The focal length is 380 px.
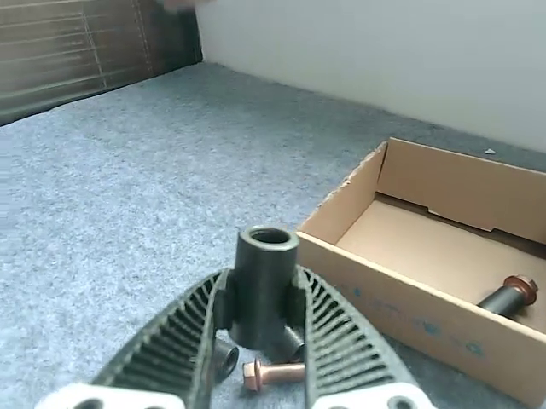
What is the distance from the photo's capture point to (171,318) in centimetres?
9.5

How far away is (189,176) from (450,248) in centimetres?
26.3

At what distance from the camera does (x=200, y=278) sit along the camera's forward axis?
29.0 centimetres

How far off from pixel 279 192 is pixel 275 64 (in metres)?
0.335

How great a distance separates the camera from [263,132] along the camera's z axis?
0.489 metres

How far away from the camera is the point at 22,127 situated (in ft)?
1.782

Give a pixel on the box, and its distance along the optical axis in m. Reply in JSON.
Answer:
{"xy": [401, 311], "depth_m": 0.221}

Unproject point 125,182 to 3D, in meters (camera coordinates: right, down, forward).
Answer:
(-0.166, -0.024, 0.408)

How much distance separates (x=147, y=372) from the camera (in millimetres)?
80

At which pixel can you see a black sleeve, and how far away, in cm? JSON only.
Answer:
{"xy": [265, 285], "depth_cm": 11.2}

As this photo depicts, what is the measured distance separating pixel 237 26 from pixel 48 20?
28.6 cm

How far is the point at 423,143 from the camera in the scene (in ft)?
1.439

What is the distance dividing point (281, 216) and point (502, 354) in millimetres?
199

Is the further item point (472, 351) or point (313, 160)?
point (313, 160)

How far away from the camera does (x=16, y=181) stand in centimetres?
41.9

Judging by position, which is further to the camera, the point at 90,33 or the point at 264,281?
the point at 90,33

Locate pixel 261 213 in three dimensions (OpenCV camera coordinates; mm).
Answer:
(-19, 8, 351)

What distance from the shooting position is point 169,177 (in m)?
0.411

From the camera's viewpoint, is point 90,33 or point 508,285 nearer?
point 508,285
